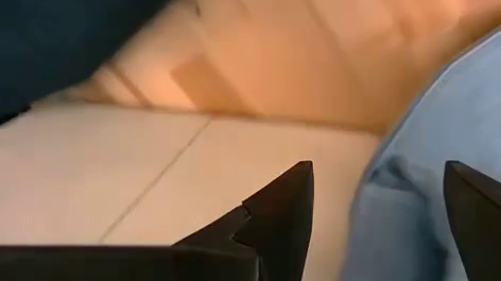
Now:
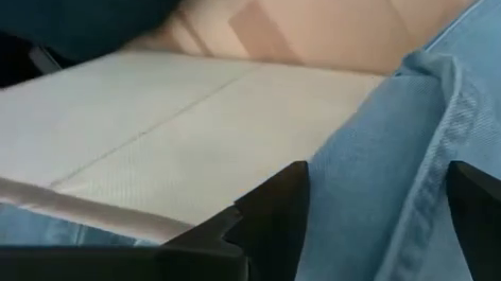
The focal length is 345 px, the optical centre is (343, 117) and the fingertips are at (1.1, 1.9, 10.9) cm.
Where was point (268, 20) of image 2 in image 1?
[215, 72]
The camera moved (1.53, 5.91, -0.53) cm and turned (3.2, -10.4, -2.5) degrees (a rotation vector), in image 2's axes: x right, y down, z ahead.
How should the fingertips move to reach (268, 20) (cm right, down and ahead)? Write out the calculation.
In image 1: (215, 72)
Lens distortion: small
Corrected for the turn = (215, 72) rotated by (-3.2, 10.4, 2.5) degrees = (284, 89)
Parallax in y = 89 - 20 = 69 px
Pixels from centre = 89 - 117 = -28 px
Depth = (focal length × move down - pixels from centre × move ahead) / parallax = (345 × 5.91 - (-28) × (-0.53)) / 69 = (2038.95 - 14.84) / 69 = 2024.11 / 69 = 29.3 cm
Right of the camera = (x - centre x) × depth / focal length = (268 - 343) × 29.3 / 345 = -6.4 cm
Down from the camera = (y - centre y) × depth / focal length = (20 - 117) × 29.3 / 345 = -8.2 cm
From the fingertips = (right, down, depth) - fingertips = (-6.4, -8.2, 29.3) - (1.1, 1.9, 10.9) = (-7.5, -10.1, 18.4) cm
If I closed now, would that point be between the fingertips? no
